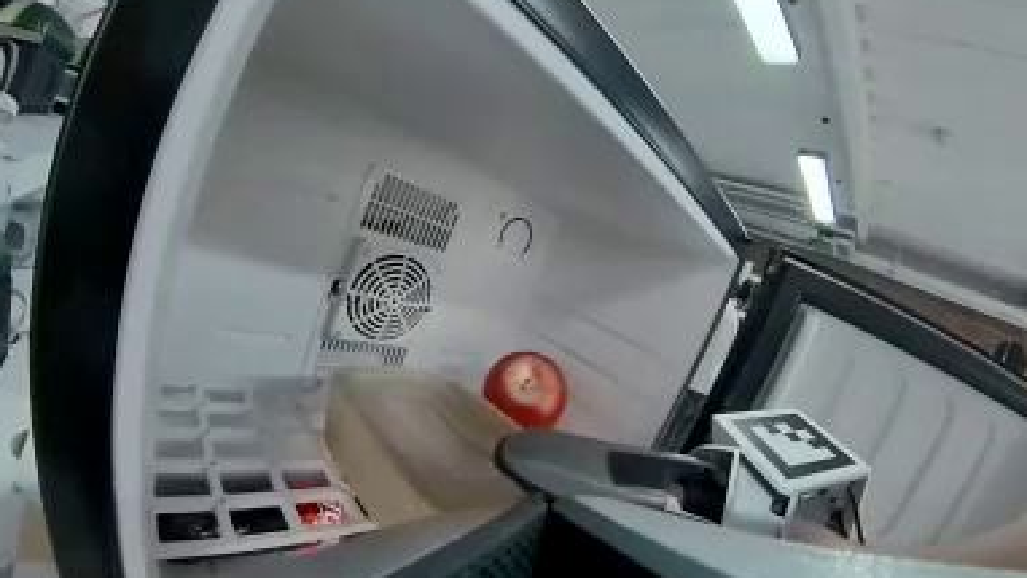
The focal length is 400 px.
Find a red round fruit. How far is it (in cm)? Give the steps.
Position in the image: (528, 388)
Endpoints: (490, 369), (562, 405)
Size in the image = √((562 − 490)² + (405 − 369)²) = 80 px
True size ≈ 7.2 cm
Distance = focal length × true size / size in the image = 400 × 7.2 / 80 = 36.0 cm
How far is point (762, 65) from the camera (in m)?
2.213
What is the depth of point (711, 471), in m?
0.176
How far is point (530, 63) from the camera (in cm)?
12.6
